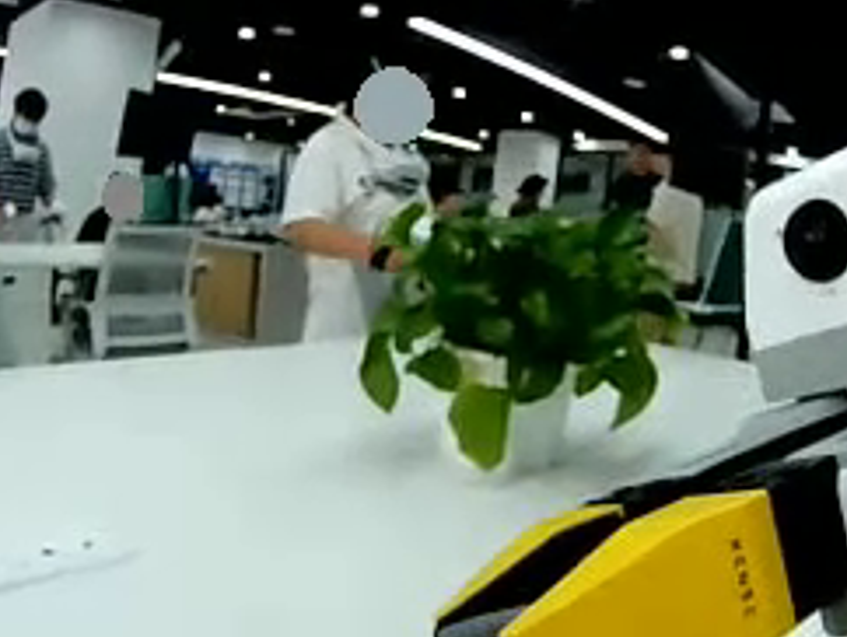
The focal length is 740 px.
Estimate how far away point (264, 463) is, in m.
0.760
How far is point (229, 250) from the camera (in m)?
4.136
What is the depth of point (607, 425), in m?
1.057
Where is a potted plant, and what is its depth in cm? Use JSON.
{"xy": [516, 316], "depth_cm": 71.7}
